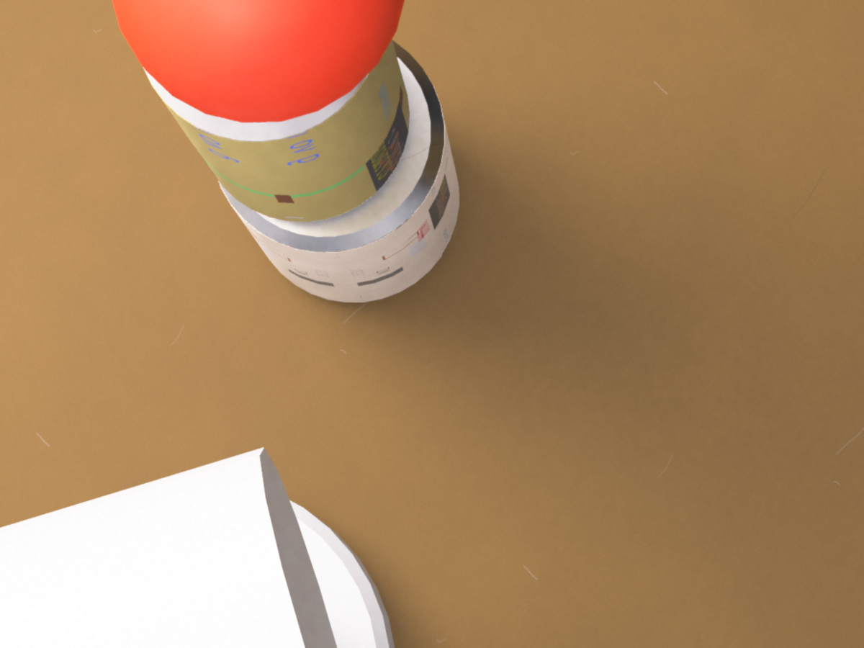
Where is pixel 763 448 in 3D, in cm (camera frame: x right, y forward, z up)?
(11.5, 86.4, -4.3)

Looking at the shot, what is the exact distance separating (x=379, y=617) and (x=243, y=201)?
0.157 metres

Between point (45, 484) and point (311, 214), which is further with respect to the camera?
point (45, 484)

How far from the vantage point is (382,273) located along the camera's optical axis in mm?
829

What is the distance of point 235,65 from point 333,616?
0.926ft

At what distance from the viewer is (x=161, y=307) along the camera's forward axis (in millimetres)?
883

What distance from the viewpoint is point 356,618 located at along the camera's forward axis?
2.718 ft

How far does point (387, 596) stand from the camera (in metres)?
0.864

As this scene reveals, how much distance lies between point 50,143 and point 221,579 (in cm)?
27.4

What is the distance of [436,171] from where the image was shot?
0.776 m

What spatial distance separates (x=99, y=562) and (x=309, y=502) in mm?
197

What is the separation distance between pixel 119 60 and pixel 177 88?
0.292 meters

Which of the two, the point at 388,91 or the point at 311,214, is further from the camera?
the point at 311,214

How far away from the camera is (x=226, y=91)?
604mm

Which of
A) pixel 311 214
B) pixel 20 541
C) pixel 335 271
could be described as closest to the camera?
pixel 20 541

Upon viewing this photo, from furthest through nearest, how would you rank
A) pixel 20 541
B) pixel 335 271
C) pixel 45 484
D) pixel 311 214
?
pixel 45 484 > pixel 335 271 > pixel 311 214 > pixel 20 541

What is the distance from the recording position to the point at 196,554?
2.215 feet

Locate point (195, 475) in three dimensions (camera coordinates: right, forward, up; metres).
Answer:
(-0.067, 0.701, -0.043)

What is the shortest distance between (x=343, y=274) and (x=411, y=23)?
0.399 ft

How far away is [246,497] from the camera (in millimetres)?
684

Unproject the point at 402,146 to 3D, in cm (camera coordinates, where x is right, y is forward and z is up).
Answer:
(-0.9, 76.3, 5.5)

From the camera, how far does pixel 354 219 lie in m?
0.772
